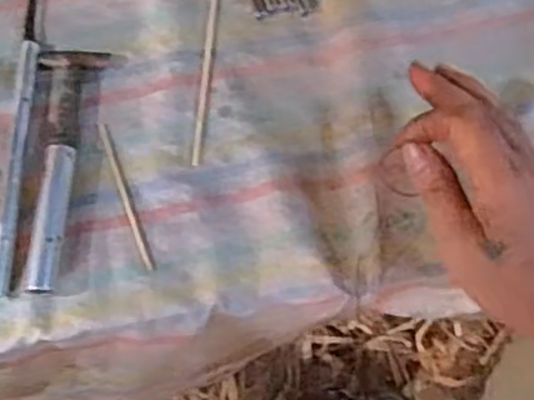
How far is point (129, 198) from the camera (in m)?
0.483
